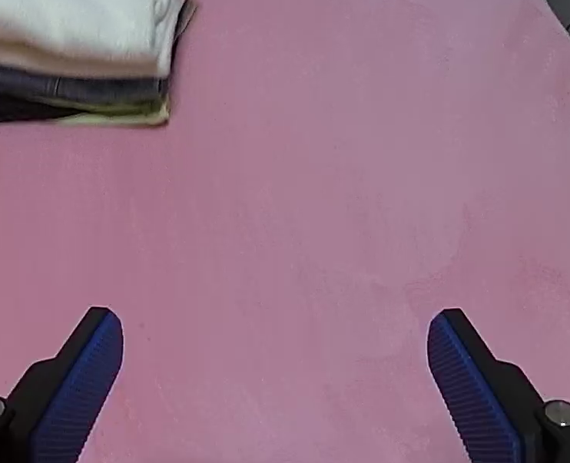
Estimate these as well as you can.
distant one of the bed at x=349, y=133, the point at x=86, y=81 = The bed at x=349, y=133
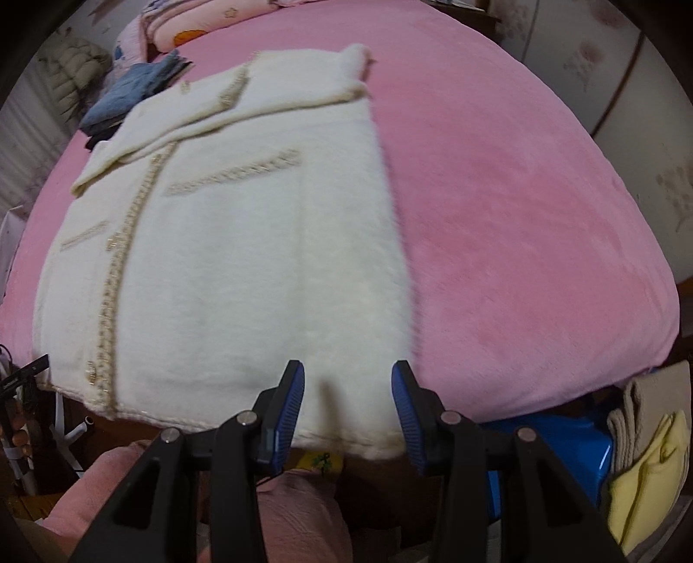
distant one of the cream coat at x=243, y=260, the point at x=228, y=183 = The point at x=228, y=183
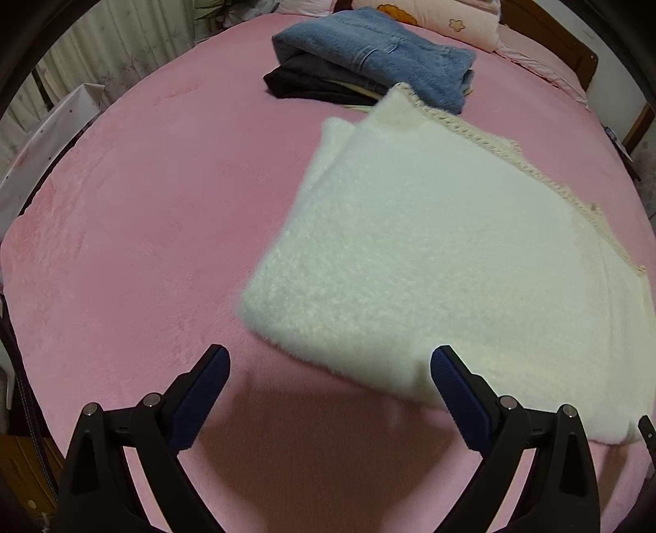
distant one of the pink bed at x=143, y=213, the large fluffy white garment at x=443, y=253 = The pink bed
